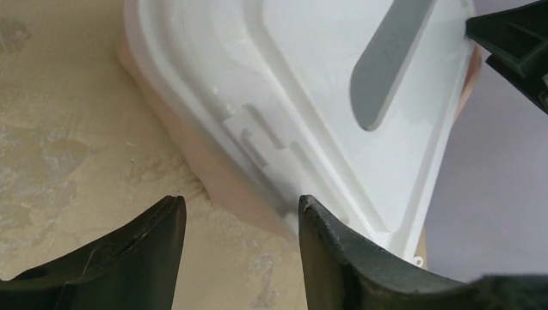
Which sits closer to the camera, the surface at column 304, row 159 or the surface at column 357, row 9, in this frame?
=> the surface at column 304, row 159
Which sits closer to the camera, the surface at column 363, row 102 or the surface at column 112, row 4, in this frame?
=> the surface at column 363, row 102
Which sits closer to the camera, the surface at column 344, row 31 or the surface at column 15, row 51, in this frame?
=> the surface at column 344, row 31
